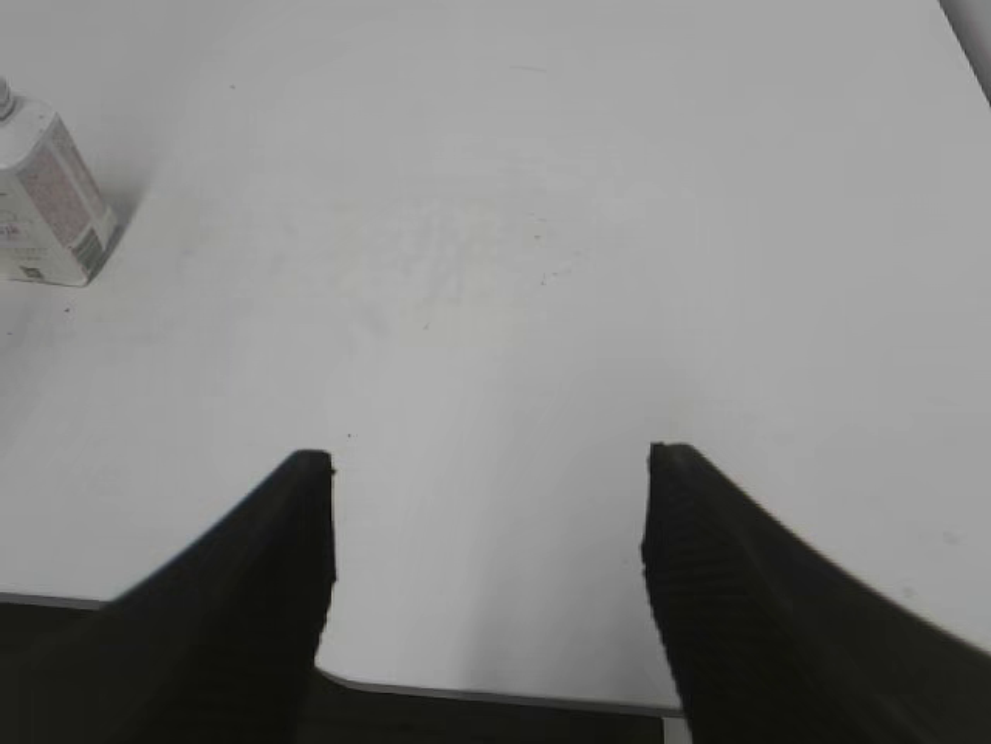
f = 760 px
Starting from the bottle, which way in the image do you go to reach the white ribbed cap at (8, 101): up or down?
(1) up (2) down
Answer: (1)
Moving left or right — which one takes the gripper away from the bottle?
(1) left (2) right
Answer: (2)
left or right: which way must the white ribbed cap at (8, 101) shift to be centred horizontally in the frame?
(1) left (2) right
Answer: (2)
